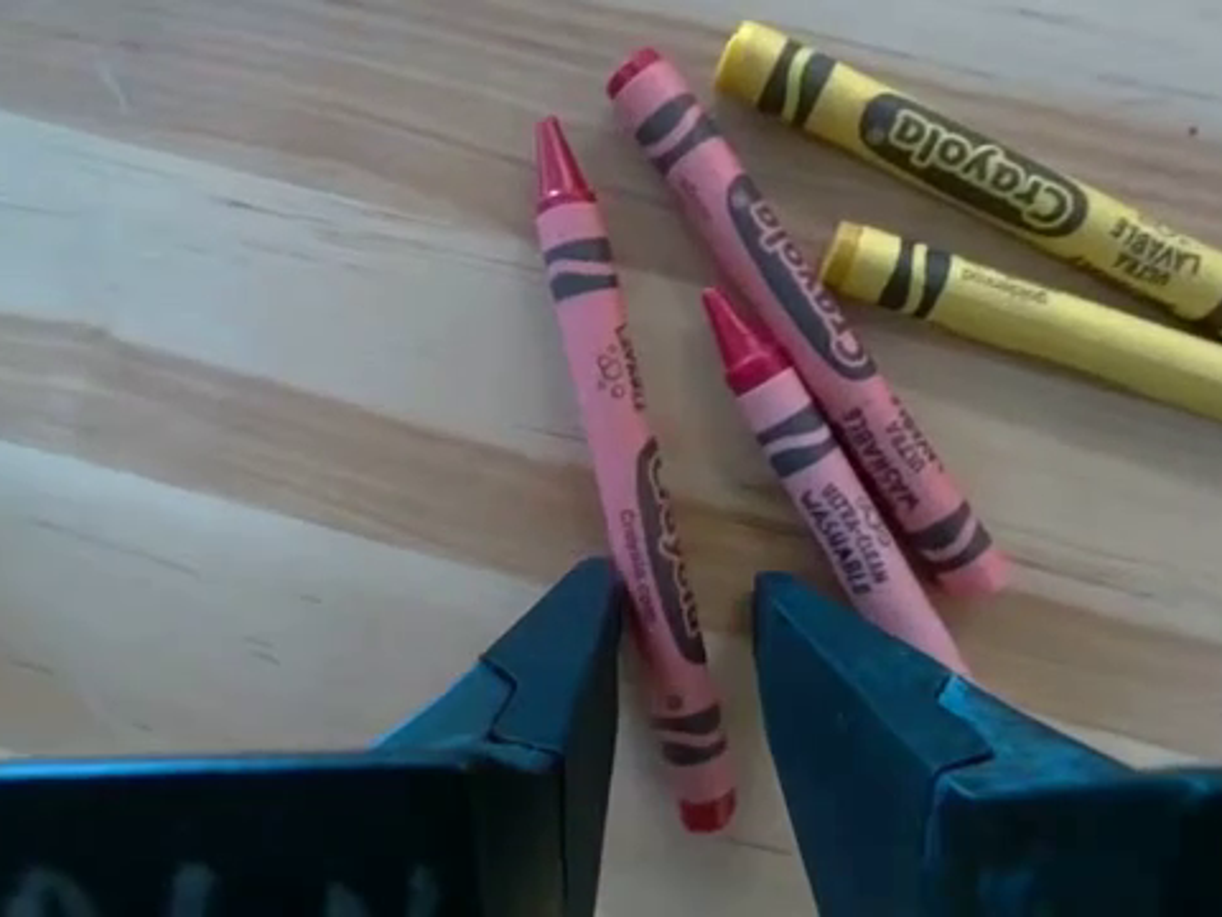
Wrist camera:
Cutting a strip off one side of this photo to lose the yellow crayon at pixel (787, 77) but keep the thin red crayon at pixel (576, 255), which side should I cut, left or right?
right
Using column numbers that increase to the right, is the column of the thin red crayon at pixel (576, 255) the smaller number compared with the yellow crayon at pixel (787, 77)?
yes
